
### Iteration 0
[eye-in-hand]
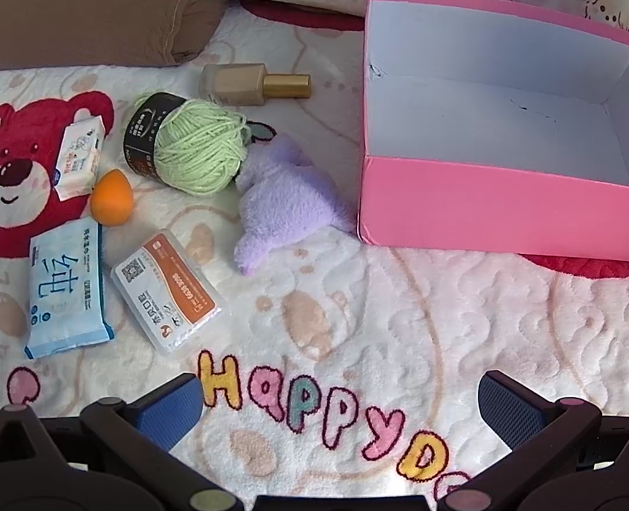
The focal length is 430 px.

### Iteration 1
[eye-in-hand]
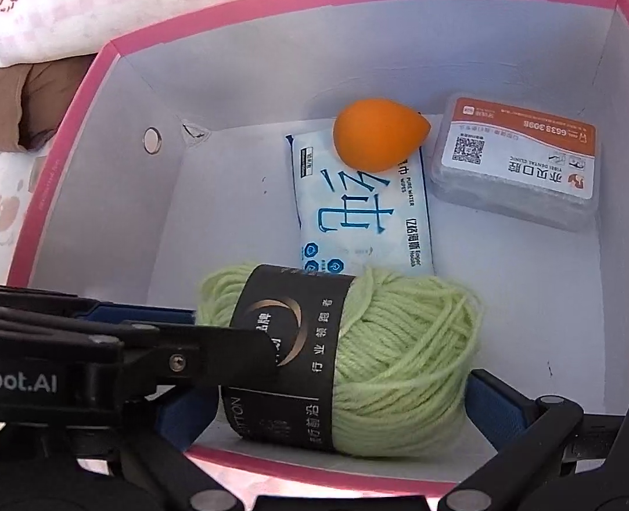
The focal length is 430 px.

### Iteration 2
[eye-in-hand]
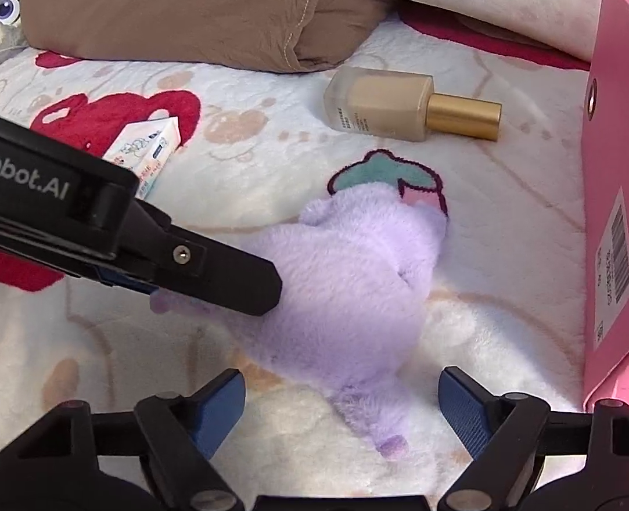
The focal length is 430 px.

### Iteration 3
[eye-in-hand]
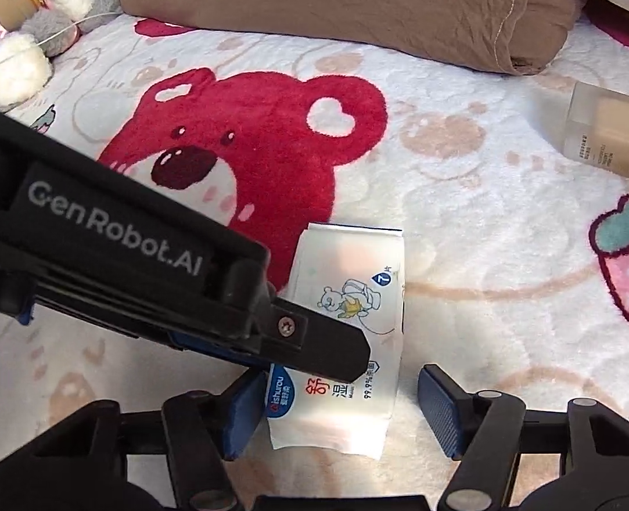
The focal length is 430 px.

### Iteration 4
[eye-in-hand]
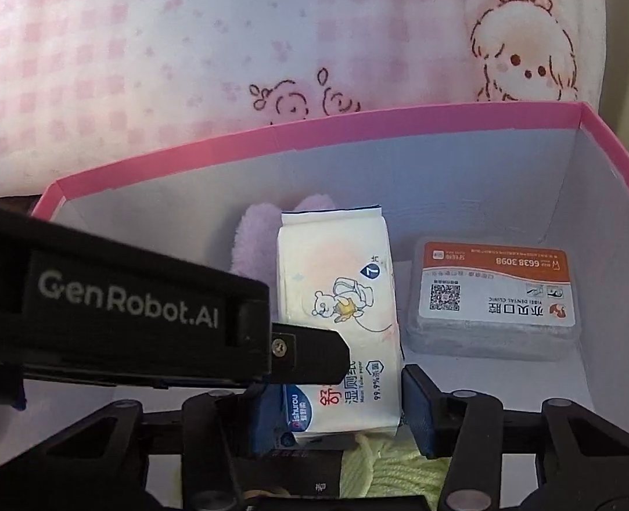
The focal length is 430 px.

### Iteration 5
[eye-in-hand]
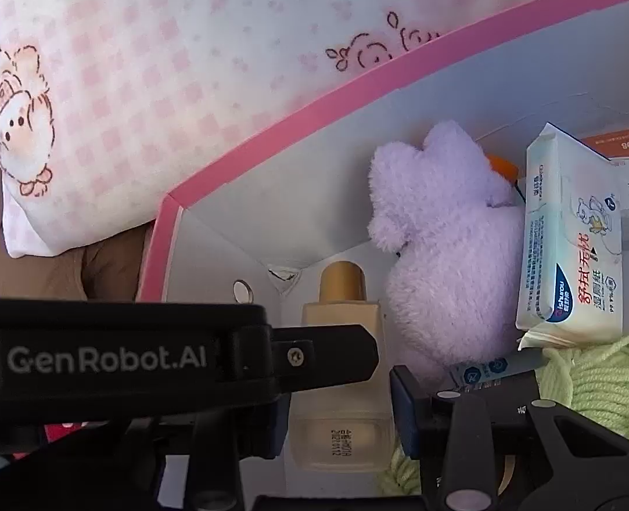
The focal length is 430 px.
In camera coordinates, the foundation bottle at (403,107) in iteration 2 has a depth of 241 mm.
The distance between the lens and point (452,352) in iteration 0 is 294 mm.
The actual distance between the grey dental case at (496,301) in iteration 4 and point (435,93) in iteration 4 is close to 147 mm.
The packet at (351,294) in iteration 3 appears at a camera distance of 147 mm.
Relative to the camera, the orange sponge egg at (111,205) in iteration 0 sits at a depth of 334 mm.
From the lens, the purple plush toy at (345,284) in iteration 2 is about 144 mm away.
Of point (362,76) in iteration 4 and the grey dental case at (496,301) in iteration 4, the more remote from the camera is point (362,76) in iteration 4.
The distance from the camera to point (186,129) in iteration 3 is 296 mm.
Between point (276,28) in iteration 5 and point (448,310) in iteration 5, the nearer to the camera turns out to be point (448,310) in iteration 5.
